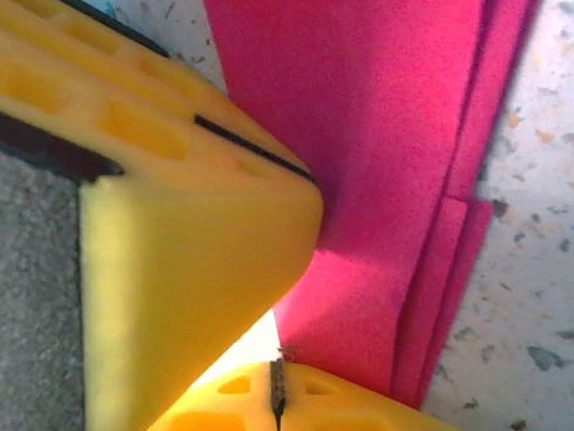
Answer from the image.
How far is the spot at pixel (516, 270) from where the picture was taken (inches)?
Answer:
2.5 inches
What's the 3D distance the spot at pixel (91, 98) to the spot at pixel (424, 162) (inches)?
Answer:
1.7 inches
How far is the spot at pixel (350, 45) from where the picture was taken (inches)?
Answer:
2.7 inches
I want to know how far the spot at pixel (470, 411) is from the camera. In inches, please.
Answer:
2.9 inches
